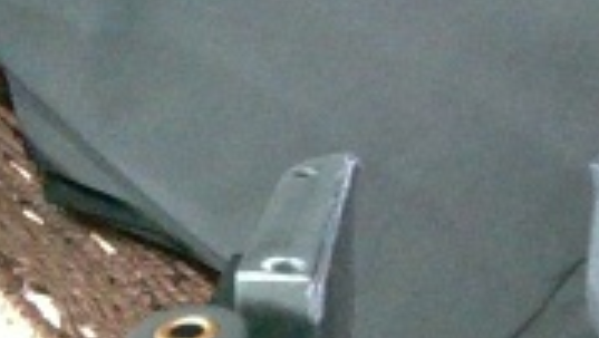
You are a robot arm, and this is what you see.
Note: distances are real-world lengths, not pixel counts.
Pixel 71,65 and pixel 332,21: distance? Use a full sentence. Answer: The segment joining pixel 71,65 and pixel 332,21 has a length of 3.6 inches.
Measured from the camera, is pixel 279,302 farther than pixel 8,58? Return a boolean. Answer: False
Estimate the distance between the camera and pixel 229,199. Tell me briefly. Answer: Looking through the camera, pixel 229,199 is about 9.2 inches away.
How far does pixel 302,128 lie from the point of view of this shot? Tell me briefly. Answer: The distance from the camera to pixel 302,128 is 8.9 inches.
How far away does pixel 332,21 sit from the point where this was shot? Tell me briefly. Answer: In camera coordinates, pixel 332,21 has a depth of 8.9 inches.
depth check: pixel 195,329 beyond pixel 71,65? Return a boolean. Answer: False
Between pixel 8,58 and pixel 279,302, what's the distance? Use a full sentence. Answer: The vector from pixel 8,58 to pixel 279,302 has a length of 8.6 inches.
